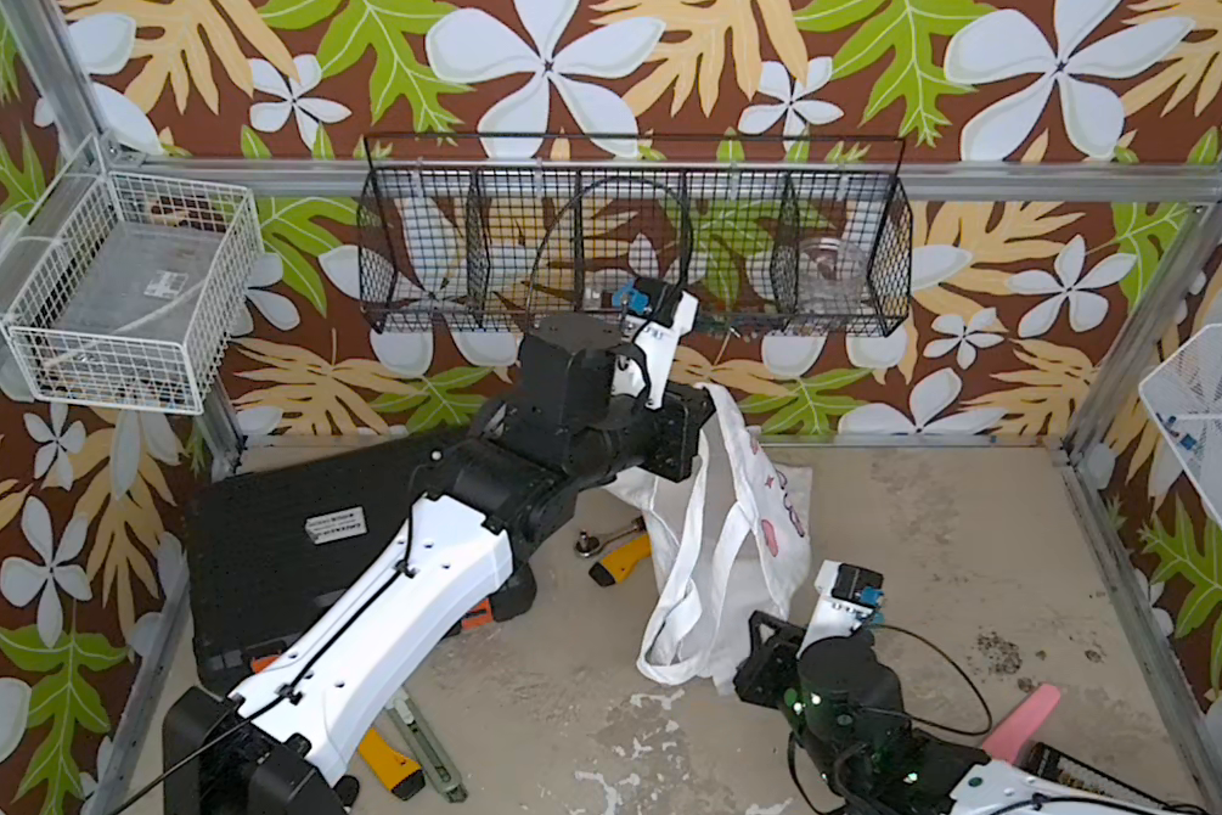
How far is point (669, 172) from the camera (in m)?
0.931
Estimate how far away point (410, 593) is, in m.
0.519
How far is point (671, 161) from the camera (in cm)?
95.5
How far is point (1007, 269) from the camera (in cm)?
105.7
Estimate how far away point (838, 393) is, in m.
1.218
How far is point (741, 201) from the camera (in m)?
0.954
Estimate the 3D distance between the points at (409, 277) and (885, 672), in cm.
73.9
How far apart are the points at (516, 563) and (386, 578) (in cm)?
9.0
